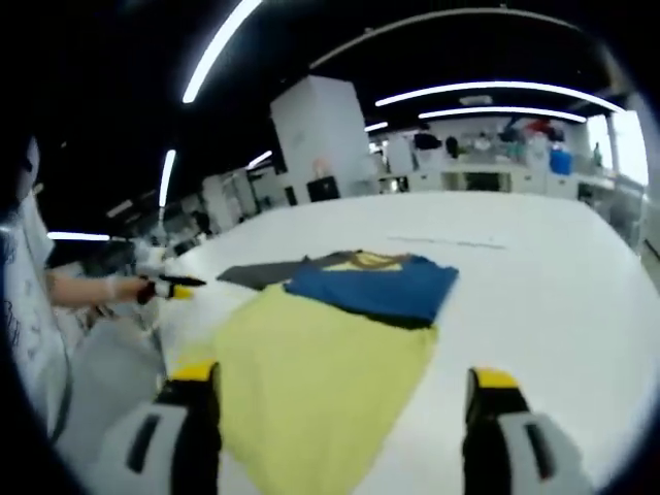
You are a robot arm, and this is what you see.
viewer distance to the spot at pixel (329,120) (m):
2.5
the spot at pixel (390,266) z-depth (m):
0.4
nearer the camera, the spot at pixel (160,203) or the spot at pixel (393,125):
spot at pixel (160,203)
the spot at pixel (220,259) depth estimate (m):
0.8
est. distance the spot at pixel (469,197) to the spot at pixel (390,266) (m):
0.7
